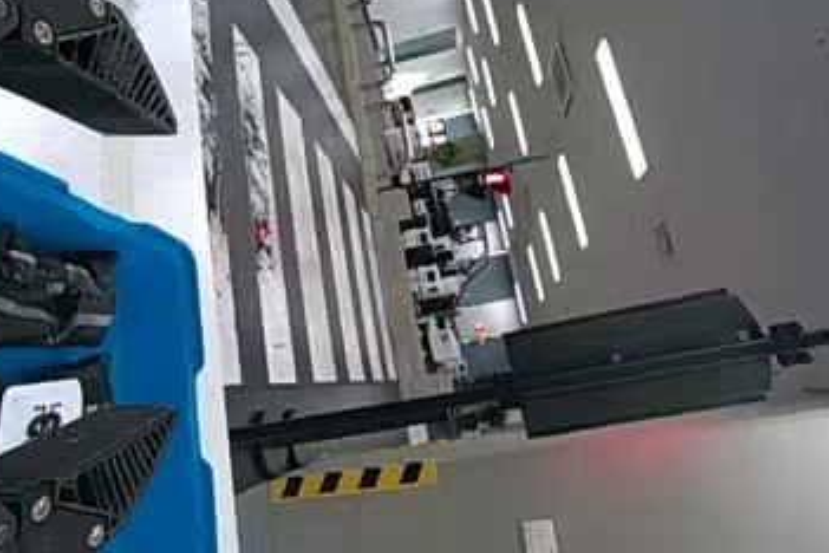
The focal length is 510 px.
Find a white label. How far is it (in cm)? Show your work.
Location: (41, 405)
Opposite edges: (0, 423), (78, 388)
Apparent span = sqrt((78 - 0)^2 + (423 - 388)^2) = 85 px
Physical span ≈ 5.3 cm
Distance from the camera = focal length * physical span / apparent span = 510 * 5.3 / 85 = 31.8 cm
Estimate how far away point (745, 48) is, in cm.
266.1
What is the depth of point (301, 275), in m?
3.54
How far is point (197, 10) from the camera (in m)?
2.71
